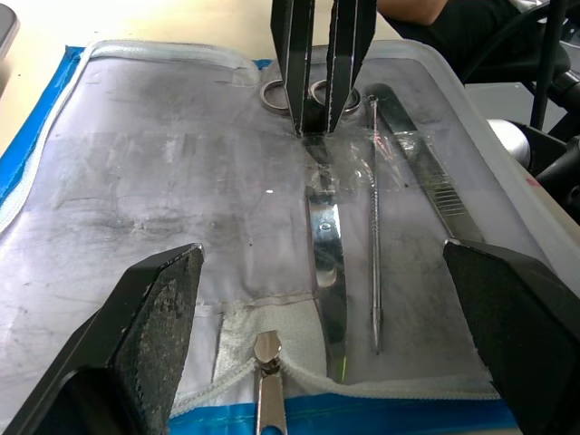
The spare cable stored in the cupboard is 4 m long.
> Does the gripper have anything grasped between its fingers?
No, its fingers are spread apart and nothing is grasped between them.
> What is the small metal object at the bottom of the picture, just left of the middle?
It is a metal zipper pull.
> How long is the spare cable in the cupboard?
4 m long.
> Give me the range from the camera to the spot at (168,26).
23.7 cm.
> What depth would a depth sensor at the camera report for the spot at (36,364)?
9.2 cm.
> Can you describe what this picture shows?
Black gripper fingers are spread over a clear zippered pouch with blue edging that holds several slim metal tools, on a light-coloured surface.
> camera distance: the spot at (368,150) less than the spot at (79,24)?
Yep.
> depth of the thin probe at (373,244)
11.5 cm.
